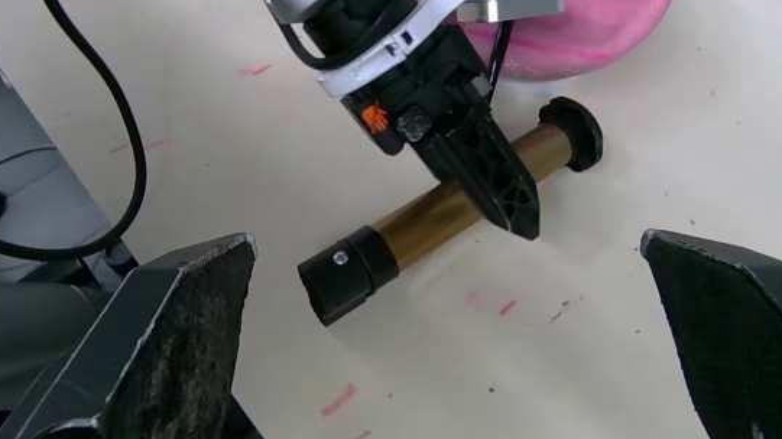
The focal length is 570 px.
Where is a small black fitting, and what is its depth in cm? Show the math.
Position in the image: (563, 111)
Opposite edges: (555, 98), (595, 164)
Apparent span = sqrt((595 - 555)**2 + (164 - 98)**2) = 77 px
Real span ~ 4.6 cm
Distance = focal length * real span / apparent span = 570 * 4.6 / 77 = 34.1 cm
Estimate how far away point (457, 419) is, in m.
0.275
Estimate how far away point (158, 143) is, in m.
0.353
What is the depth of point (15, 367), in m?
0.392
